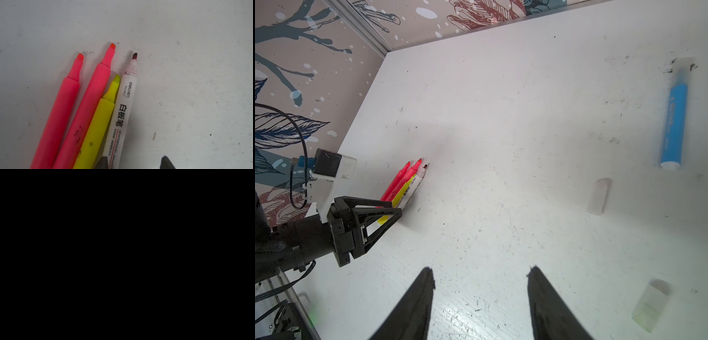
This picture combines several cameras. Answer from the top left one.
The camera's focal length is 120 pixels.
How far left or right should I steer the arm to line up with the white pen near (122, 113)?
0.4 inches left.
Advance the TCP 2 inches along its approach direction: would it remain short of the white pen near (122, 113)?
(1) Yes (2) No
(2) No
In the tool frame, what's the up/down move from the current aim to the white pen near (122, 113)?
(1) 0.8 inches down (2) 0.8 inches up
(2) 0.8 inches up
